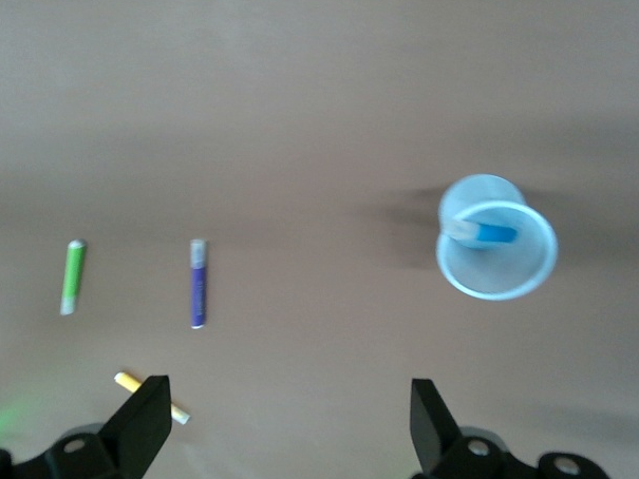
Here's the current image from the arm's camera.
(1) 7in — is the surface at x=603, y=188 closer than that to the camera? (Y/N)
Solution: N
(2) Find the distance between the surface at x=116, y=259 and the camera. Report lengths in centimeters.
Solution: 55.6cm.
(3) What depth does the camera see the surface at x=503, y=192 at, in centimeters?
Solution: I'd say 37.7cm.
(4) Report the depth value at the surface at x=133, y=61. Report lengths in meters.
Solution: Somewhere near 0.442m.
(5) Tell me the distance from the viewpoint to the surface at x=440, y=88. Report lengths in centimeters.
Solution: It's roughly 38.2cm from the lens.
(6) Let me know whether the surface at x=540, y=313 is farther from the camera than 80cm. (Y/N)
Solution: N
